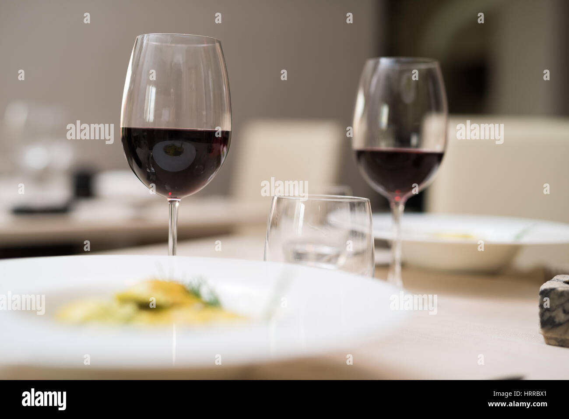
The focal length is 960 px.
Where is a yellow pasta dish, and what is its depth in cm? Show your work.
Position in the image: (152, 307)
Edges: (58, 312), (239, 315)
Apparent size = √((239 − 58)² + (315 − 312)²) = 181 px
Physical size ≈ 12.0 cm
Depth = focal length × physical size ÷ apparent size = 960 × 12.0 ÷ 181 = 63.6 cm
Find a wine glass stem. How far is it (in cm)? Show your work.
Position in the image: (396, 244)
Edges: (395, 286), (396, 201)
Apparent size = √((396 − 395)² + (286 − 201)²) = 85 px
Physical size ≈ 8.0 cm
Depth = focal length × physical size ÷ apparent size = 960 × 8.0 ÷ 85 = 90.4 cm
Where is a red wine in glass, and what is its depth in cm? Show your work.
Position in the image: (175, 157)
Edges: (125, 155), (224, 159)
Apparent size = √((224 − 125)² + (159 − 155)²) = 99 px
Physical size ≈ 8.2 cm
Depth = focal length × physical size ÷ apparent size = 960 × 8.2 ÷ 99 = 79.5 cm
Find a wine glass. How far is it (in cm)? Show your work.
Position in the image: (399, 132)
Edges: (392, 282), (403, 57)
Apparent size = √((403 − 392)² + (282 − 57)²) = 225 px
Physical size ≈ 21.6 cm
Depth = focal length × physical size ÷ apparent size = 960 × 21.6 ÷ 225 = 92.2 cm
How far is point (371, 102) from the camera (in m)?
0.917
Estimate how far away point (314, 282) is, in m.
0.692
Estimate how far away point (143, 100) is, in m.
0.760
